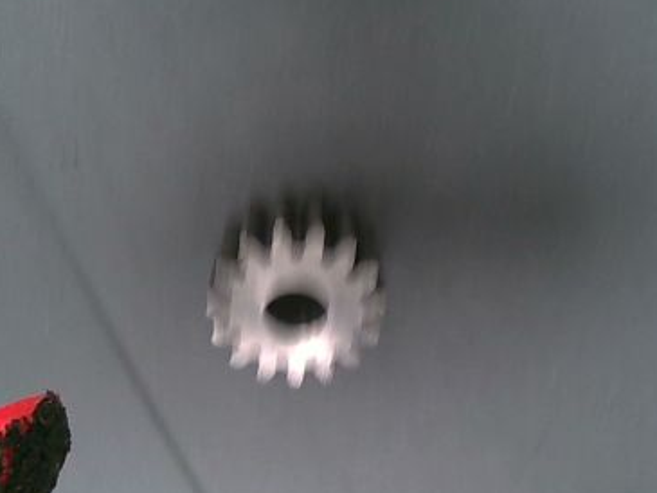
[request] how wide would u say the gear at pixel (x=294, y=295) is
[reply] 39 mm
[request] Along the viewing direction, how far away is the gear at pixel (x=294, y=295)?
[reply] 162 mm
